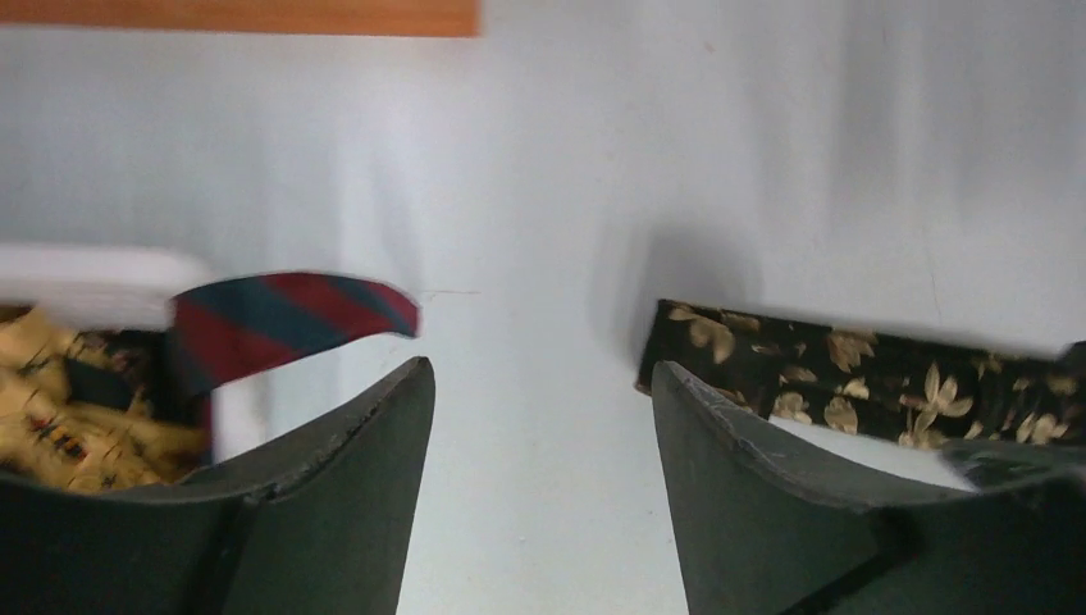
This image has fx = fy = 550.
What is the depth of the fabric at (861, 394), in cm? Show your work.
Physical span ≈ 5.8 cm
Endpoints: (857, 433), (869, 331)
Apparent span = √((869 - 857)² + (433 - 331)²) = 103 px
Depth = focal length · physical span / apparent span = 550 · 5.8 / 103 = 31.0 cm
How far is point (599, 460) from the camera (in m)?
0.310
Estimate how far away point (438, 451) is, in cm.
30.6
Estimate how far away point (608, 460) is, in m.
0.310
